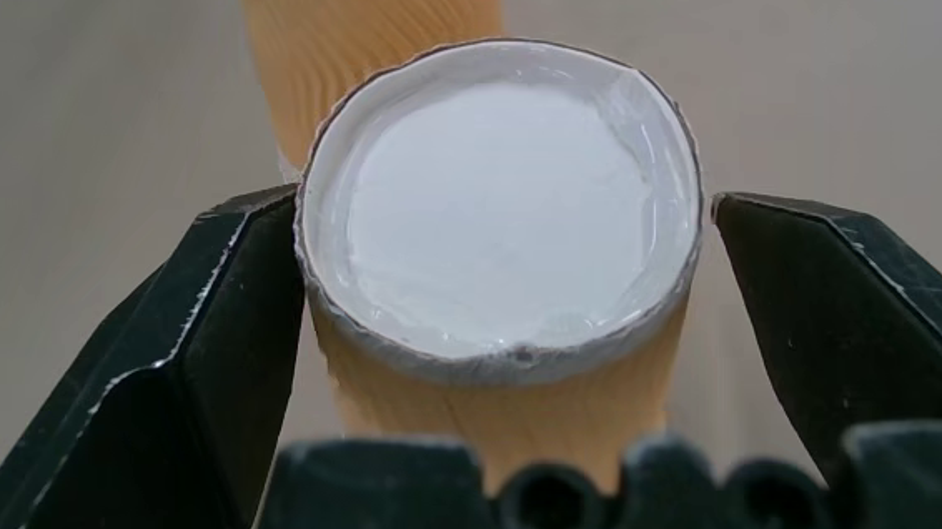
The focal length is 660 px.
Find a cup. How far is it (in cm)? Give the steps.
Location: (501, 192)
Opposite edges: (297, 221), (685, 300)
Span in pixels = sqrt((685 - 297)^2 + (300 - 221)^2) = 396 px
Physical span: about 4.9 cm
Distance from the camera = focal length * physical span / span in pixels = 660 * 4.9 / 396 = 8.2 cm
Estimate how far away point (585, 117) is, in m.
0.097
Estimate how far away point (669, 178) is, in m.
0.088
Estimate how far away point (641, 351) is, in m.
0.077
